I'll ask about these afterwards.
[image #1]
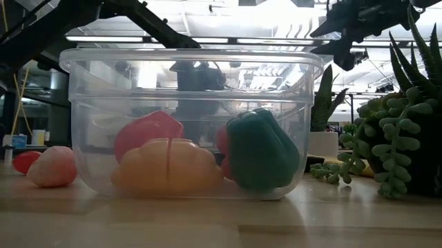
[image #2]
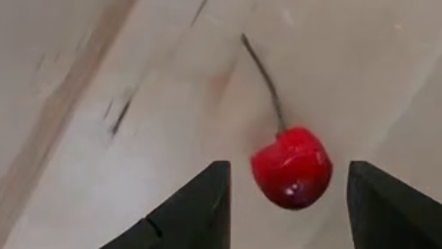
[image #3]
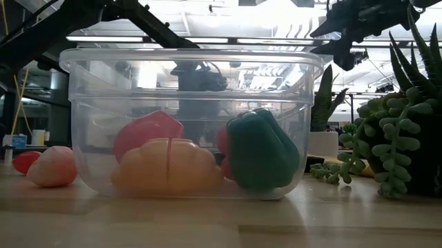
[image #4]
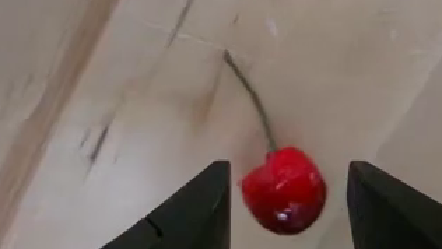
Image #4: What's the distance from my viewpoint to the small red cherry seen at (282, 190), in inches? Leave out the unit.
4.6
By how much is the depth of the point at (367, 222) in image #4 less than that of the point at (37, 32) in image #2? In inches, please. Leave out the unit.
1.3
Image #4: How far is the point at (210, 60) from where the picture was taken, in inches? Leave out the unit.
4.7
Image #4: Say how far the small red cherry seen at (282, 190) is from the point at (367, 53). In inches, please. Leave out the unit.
1.8
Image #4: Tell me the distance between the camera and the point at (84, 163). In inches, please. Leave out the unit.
4.9
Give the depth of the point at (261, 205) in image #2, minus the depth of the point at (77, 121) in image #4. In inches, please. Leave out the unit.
1.0
